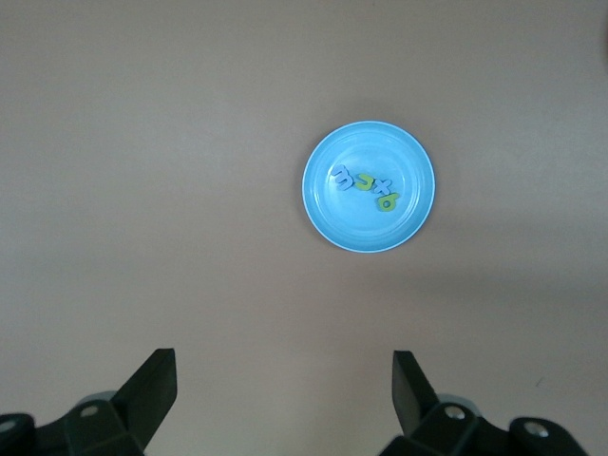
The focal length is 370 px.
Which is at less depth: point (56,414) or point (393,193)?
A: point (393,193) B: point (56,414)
A

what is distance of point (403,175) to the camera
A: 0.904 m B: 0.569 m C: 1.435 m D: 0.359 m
B

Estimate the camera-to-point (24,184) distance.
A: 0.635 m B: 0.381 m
A

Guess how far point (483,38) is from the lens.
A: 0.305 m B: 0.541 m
B

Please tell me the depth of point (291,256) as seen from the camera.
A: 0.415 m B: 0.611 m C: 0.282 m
B

